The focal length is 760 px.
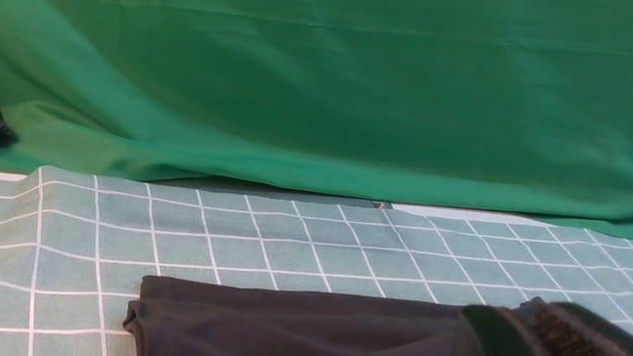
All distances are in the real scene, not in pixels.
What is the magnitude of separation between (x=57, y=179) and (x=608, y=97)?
0.541 metres

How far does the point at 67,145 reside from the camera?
2.165 feet

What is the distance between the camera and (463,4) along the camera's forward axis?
70.4 cm

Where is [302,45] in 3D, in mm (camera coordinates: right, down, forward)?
(-12, -120, 691)

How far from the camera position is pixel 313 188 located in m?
0.742

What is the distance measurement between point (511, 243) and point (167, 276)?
360 mm

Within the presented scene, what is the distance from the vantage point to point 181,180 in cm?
69.7

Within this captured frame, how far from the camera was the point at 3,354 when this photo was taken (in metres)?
0.471

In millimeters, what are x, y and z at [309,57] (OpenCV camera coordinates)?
(-6, -110, 699)

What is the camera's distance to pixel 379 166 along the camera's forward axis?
0.782 m

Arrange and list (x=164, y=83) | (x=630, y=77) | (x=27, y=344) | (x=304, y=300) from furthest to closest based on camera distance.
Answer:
1. (x=630, y=77)
2. (x=164, y=83)
3. (x=304, y=300)
4. (x=27, y=344)

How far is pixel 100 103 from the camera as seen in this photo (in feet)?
2.190

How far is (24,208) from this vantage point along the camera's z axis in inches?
23.28

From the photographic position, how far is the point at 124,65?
668 mm

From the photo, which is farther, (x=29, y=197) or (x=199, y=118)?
(x=199, y=118)

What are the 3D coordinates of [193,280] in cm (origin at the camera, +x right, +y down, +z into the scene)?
(-9.5, 8.0, 58.8)

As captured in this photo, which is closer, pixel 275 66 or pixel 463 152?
pixel 275 66

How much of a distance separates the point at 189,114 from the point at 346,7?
173mm

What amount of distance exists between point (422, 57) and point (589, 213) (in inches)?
11.10

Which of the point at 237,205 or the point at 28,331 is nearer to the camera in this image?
the point at 28,331

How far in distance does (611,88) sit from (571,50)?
0.224 ft

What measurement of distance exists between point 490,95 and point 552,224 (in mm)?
168

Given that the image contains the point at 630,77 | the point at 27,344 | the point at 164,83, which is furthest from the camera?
the point at 630,77
